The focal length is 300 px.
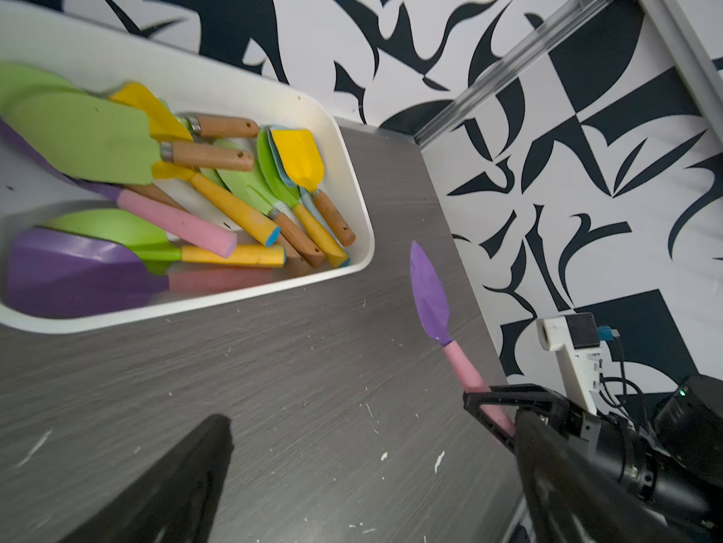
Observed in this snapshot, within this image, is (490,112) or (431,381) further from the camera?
(490,112)

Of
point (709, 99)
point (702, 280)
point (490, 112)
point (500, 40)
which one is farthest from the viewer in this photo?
point (490, 112)

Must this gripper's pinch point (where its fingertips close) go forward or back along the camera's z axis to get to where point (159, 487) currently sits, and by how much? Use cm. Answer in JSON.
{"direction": "back", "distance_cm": 2.9}

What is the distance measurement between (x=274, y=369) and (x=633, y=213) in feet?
2.085

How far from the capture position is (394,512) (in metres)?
0.396

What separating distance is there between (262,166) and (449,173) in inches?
20.93

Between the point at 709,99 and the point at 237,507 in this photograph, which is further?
the point at 709,99

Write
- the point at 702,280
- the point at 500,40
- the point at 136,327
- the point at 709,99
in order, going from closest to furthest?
the point at 136,327 < the point at 709,99 < the point at 702,280 < the point at 500,40

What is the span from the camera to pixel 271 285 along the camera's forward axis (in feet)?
0.970

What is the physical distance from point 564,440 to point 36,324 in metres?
0.272

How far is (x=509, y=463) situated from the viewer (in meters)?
0.583

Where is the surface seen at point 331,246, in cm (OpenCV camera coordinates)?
(-3.8, -3.1, 39.2)

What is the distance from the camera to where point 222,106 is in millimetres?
373

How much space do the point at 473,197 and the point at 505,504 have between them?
58.2 centimetres

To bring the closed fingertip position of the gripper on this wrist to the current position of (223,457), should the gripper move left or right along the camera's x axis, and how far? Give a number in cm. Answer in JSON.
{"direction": "left", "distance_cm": 4.4}

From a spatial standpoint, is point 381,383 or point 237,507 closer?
point 237,507

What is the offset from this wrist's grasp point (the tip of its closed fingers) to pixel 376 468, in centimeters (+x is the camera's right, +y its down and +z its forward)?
(1.8, 18.9, 30.2)

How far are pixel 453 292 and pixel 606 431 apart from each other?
1.255 feet

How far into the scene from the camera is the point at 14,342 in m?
0.230

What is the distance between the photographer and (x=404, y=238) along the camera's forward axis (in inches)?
23.35

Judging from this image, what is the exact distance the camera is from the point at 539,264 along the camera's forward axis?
647 mm

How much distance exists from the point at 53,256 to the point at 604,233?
2.509 ft

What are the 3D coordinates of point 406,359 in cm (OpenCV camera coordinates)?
(7.3, 13.2, 49.1)

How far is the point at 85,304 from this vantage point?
0.235 meters

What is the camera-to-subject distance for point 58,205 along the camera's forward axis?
263mm

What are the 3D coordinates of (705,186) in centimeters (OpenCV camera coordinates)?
(53.4, -12.3, 45.7)

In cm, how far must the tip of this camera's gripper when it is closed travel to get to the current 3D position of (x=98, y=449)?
26.4
